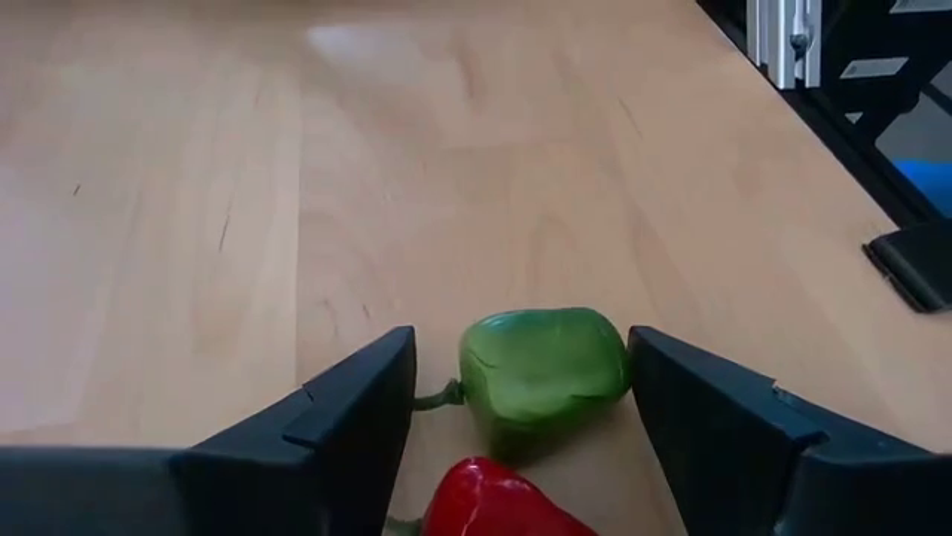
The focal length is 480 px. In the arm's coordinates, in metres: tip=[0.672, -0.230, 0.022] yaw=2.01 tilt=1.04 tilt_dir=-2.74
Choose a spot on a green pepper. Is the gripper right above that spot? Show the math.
Green pepper: at (543, 369)
Going straight down, the gripper lands at: (524, 357)
Gap right in the image ≈ 0.002 m
Gap up in the image ≈ -0.008 m
Image right, in the arm's axes = (cos(yaw), sin(yaw)) = (cos(2.01), sin(2.01)) = (-0.425, 0.905)
Image up, in the arm's axes = (-sin(yaw), cos(yaw)) = (-0.905, -0.425)
Move = gap right · image right + gap up · image up = 0.002 · (-0.425, 0.905) + (-0.008) · (-0.905, -0.425) = (0.006, 0.005) m
Target = tip + move = (0.672, -0.230) + (0.006, 0.005) = (0.678, -0.225) m
Distance to move = √(0.006² + 0.005²) = 0.008 m
Lined up (within 0.02 m)? 0.008 < 0.02, so yes
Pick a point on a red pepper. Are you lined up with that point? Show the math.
Red pepper: at (499, 503)
Going straight down, the gripper lands at: (524, 357)
Gap right in the image ≈ -0.008 m
Gap up in the image ≈ -0.034 m
Image right, in the arm's axes = (cos(yaw), sin(yaw)) = (cos(2.01), sin(2.01)) = (-0.425, 0.905)
Image up, in the arm's axes = (-sin(yaw), cos(yaw)) = (-0.905, -0.425)
Move = gap right · image right + gap up · image up = -0.008 · (-0.425, 0.905) + (-0.034) · (-0.905, -0.425) = (0.034, 0.007) m
Target = tip + move = (0.672, -0.230) + (0.034, 0.007) = (0.706, -0.223) m
Distance to move = √(0.034² + 0.007²) = 0.035 m
Lined up (within 0.02 m)? 0.035 ≥ 0.02, so no
